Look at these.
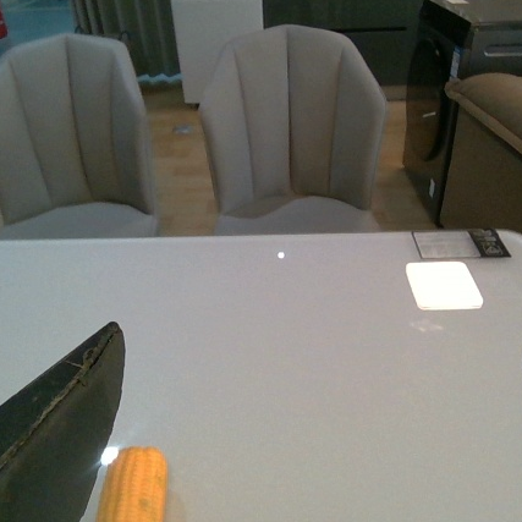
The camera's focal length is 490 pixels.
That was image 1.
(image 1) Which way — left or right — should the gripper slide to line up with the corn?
Left

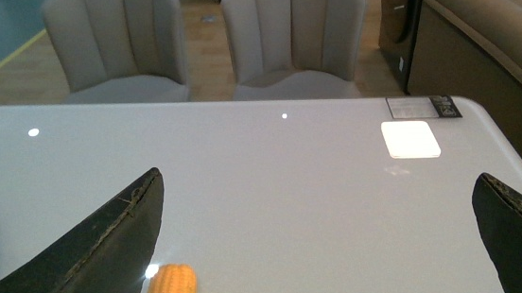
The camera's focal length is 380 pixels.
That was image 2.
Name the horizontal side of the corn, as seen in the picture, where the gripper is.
Right

